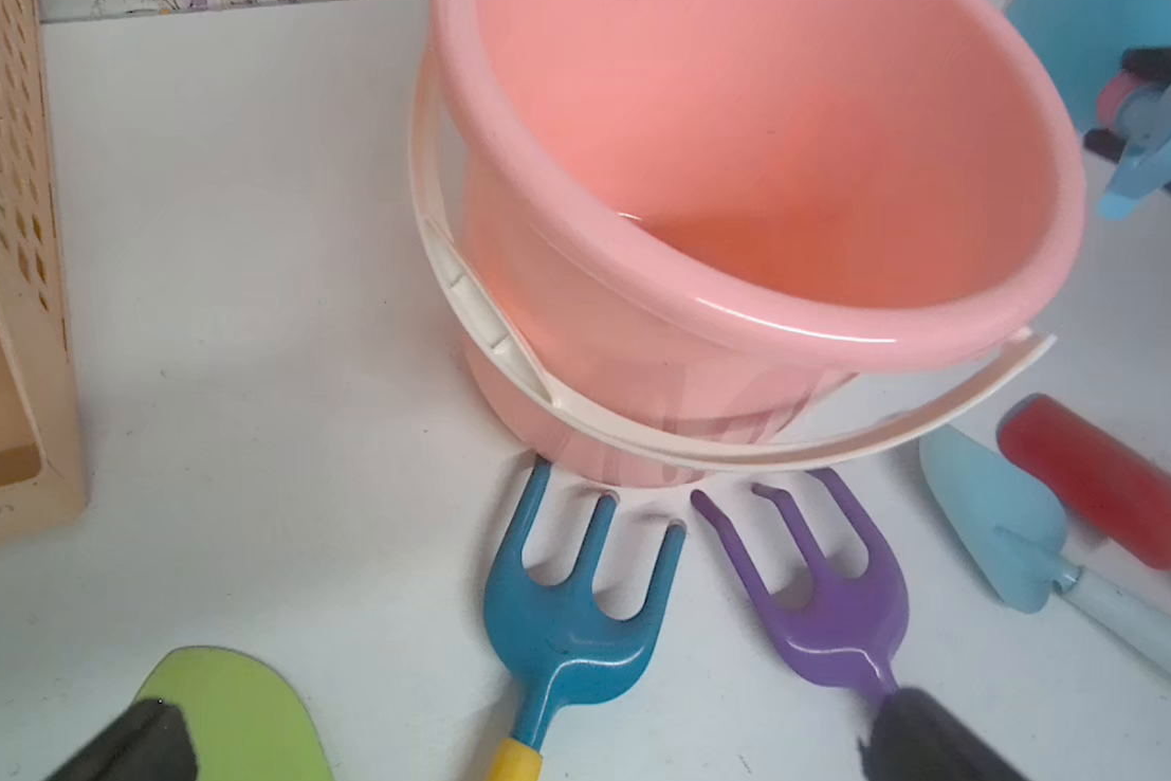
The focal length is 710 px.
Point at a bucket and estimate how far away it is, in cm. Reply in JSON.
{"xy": [775, 165], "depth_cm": 34.8}
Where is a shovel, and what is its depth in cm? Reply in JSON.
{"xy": [1008, 519], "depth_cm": 36.9}
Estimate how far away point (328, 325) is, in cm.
35.1
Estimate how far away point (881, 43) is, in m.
0.288
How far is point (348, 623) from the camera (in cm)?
28.6
